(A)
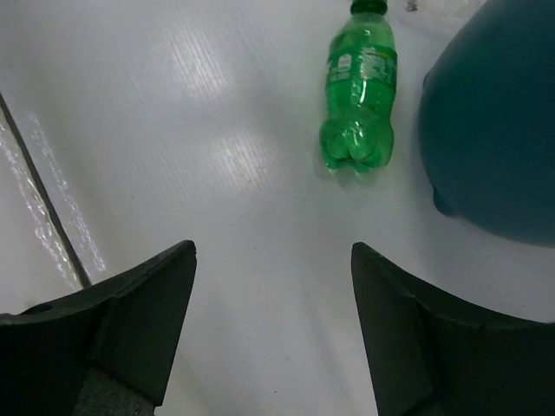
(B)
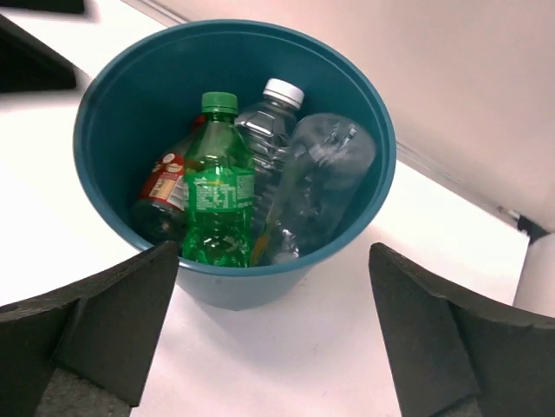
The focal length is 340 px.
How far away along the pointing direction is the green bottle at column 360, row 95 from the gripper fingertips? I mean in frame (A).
About 152 mm.
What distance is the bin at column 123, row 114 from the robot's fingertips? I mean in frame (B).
About 209 mm.
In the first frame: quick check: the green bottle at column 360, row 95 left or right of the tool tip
Right.
